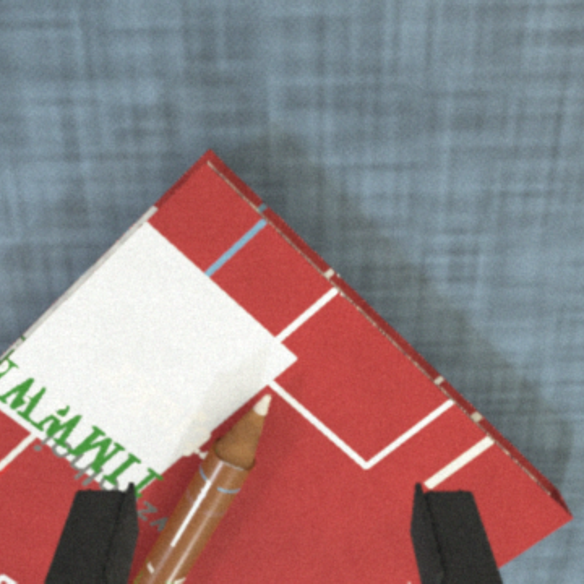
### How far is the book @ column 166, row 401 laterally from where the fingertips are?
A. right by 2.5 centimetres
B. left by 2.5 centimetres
B

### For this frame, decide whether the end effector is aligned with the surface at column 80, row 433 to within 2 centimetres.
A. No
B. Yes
A

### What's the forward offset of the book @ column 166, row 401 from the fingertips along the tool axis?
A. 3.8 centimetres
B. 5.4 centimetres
B

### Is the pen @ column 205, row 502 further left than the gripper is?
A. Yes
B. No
A

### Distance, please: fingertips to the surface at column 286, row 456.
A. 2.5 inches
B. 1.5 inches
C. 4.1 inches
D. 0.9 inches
A

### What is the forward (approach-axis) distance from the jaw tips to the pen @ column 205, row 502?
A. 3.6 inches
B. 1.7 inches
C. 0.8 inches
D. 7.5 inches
B

